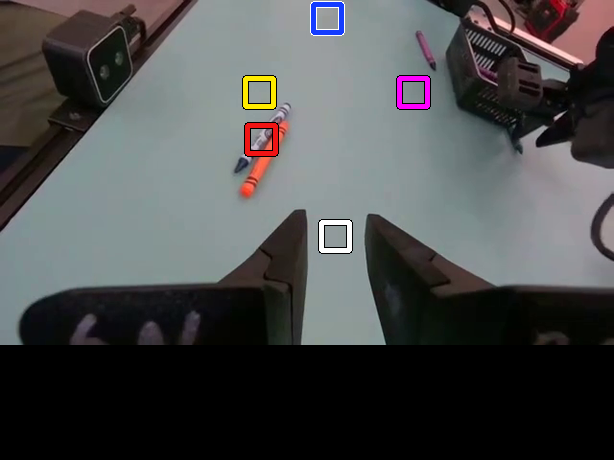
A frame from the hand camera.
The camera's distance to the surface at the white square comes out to nine inches.
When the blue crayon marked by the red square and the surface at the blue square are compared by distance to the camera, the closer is the blue crayon marked by the red square.
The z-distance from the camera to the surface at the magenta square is fifteen inches.
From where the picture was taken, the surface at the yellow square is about twelve inches away.
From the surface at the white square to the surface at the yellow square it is six inches.
